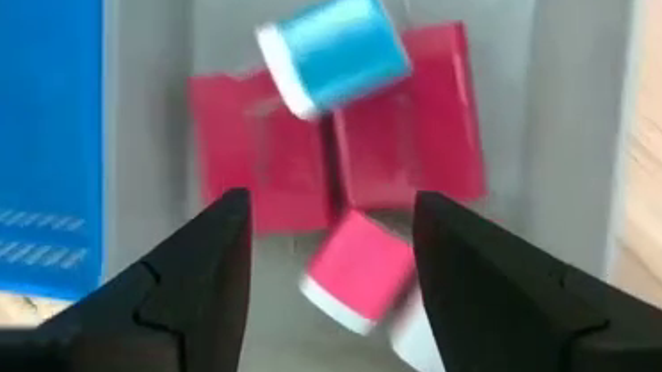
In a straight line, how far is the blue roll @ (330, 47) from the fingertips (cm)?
Roughly 5.9 cm
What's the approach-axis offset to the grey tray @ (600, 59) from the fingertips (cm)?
Roughly 3.3 cm
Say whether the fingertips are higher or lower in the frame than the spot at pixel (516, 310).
Higher
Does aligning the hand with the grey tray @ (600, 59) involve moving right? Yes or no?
Yes
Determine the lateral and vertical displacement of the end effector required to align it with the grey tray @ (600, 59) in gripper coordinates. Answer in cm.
Right by 6.3 cm, up by 2.1 cm
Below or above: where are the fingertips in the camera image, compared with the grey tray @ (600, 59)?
Below
